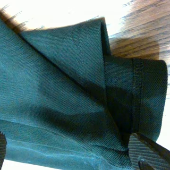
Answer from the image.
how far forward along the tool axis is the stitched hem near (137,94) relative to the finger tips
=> about 31 mm
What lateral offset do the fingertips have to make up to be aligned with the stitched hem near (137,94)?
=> right by 53 mm
